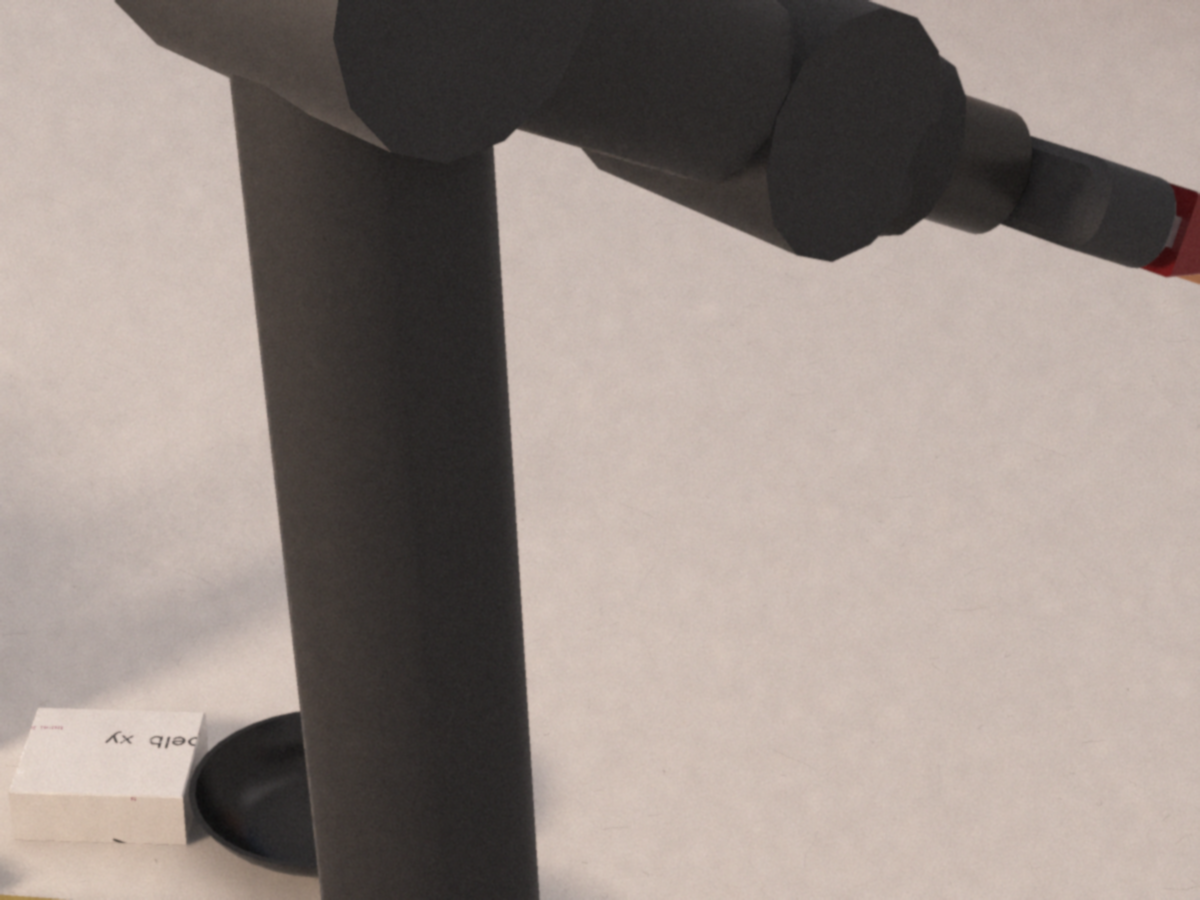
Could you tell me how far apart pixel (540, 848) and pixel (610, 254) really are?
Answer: 2 ft
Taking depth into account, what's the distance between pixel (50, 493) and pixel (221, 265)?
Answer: 1 ft
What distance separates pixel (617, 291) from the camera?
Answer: 6 ft
